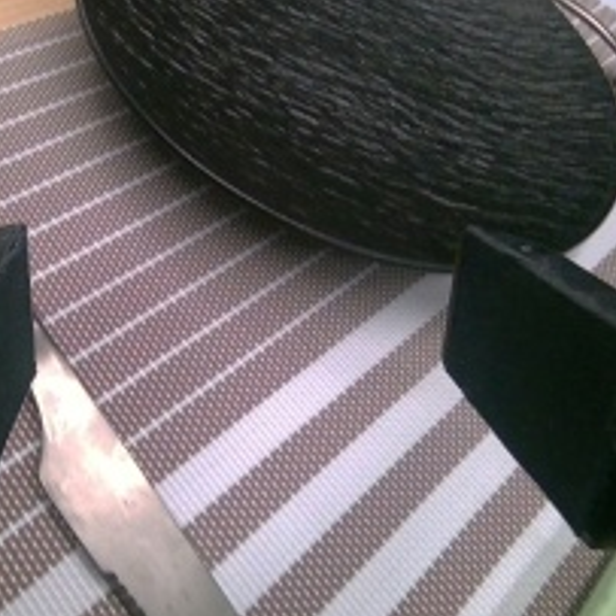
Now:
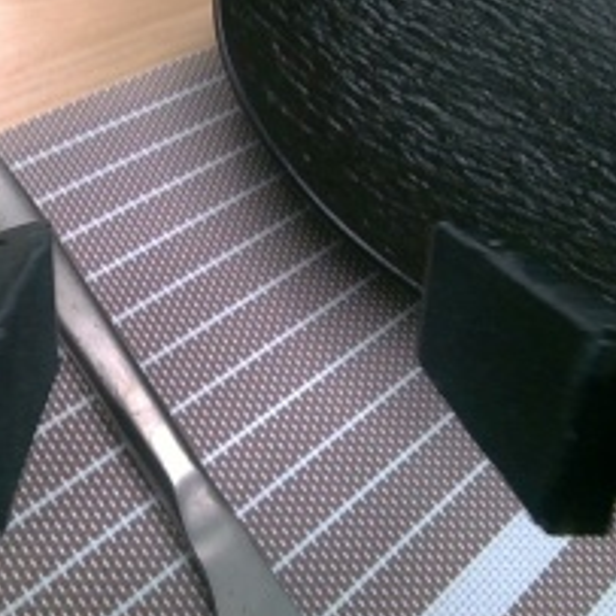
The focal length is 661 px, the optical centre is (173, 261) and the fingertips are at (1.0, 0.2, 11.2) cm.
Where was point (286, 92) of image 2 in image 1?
[132, 35]
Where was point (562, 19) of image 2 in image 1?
out of view
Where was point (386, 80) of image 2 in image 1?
[228, 35]
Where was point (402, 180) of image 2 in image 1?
[228, 109]
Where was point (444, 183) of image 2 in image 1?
[267, 115]
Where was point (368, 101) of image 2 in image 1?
[209, 49]
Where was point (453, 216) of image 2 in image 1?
[271, 140]
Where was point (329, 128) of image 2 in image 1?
[169, 67]
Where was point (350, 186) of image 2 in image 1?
[182, 111]
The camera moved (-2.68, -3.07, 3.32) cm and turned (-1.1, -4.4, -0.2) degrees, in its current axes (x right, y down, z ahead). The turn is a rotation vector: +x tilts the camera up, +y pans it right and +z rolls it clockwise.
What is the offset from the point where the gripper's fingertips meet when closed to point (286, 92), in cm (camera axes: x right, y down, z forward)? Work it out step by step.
In image 1: (132, 35)
Lens distortion: small
With the camera's turn undone = (132, 35) rotated by (1.1, 4.4, 0.2) degrees = (184, 21)
Disparity in x = 184 - 286 = -102 px
Pixels from centre = 184 - 173 = 11 px
Depth = (focal length × move right - pixels from centre × move ahead) / disparity = (661 × (-2.68) - 11 × 3.32) / (-102) = (-1771.48 - 36.52) / (-102) = -1808 / (-102) = 17.7 cm
Right of the camera = (x - centre x) × depth / focal length = (286 - 173) × 17.7 / 661 = 3.0 cm
Down from the camera = (y - centre y) × depth / focal length = (92 - 261) × 17.7 / 661 = -4.5 cm
From the fingertips = (right, down, depth) - fingertips = (3.0, -4.5, 17.7) - (1.0, 0.2, 11.2) = (2.0, -4.7, 6.5) cm
Between the fingers? no
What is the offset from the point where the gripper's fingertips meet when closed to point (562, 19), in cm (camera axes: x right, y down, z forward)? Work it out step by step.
In image 1: out of view, so can't triangulate
Depth ≈ 23.2 cm
Right of the camera ≈ 13.8 cm
Down from the camera ≈ -8.6 cm
From the fingertips = (right, down, depth) - fingertips = (13.8, -8.6, 23.2) - (1.0, 0.2, 11.2) = (12.8, -8.8, 12.0) cm
Between the fingers? no
